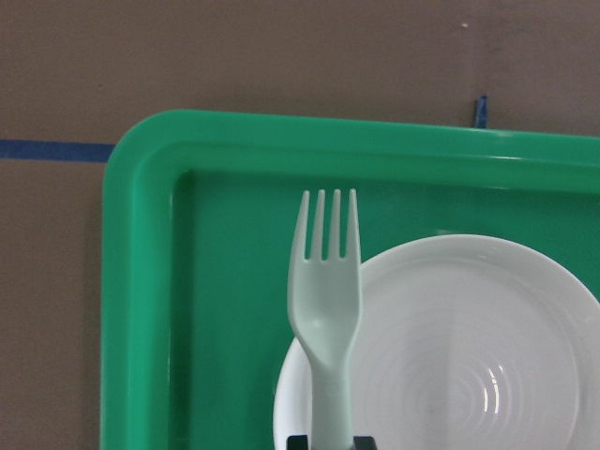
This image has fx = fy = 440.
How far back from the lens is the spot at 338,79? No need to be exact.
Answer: 225 millimetres
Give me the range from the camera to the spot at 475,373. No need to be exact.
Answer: 232 millimetres
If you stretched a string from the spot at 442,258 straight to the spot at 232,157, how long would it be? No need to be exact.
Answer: 114 millimetres
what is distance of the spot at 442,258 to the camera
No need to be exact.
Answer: 218 millimetres
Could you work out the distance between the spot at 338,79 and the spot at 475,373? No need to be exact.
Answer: 171 millimetres
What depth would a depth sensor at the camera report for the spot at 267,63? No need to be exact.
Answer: 222 millimetres
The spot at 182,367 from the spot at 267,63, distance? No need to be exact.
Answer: 162 millimetres
